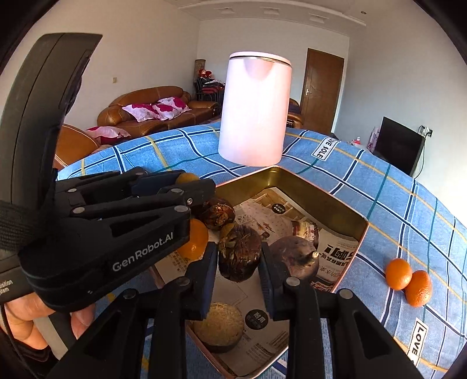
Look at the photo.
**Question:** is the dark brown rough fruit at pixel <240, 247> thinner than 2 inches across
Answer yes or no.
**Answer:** Yes

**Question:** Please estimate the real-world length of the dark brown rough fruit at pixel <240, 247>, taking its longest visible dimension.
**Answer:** 1.4 inches

